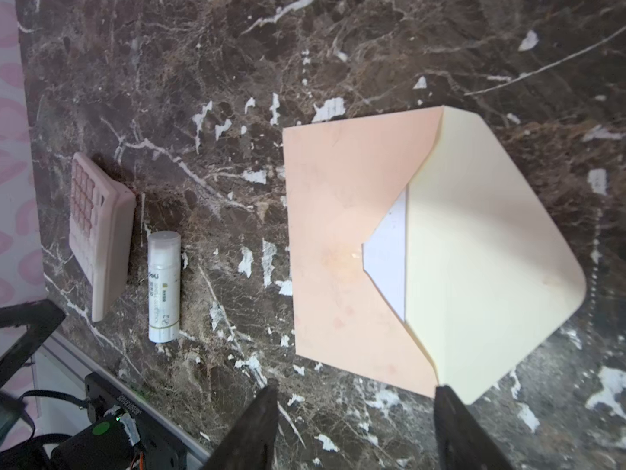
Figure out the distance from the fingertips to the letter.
It's 0.094 metres.
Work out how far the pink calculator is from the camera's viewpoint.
Around 0.268 metres.
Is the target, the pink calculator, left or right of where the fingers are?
I'd say left.
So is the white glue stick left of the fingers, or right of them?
For the white glue stick, it's left.
